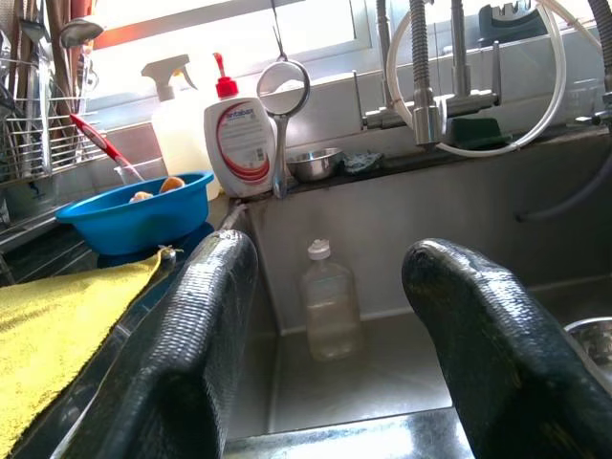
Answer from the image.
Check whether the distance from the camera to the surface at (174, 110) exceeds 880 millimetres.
no
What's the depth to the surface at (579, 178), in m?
0.523
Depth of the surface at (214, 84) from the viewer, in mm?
524
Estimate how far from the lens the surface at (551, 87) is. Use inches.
21.2
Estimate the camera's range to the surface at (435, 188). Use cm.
53.6
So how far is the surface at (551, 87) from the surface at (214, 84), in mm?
473
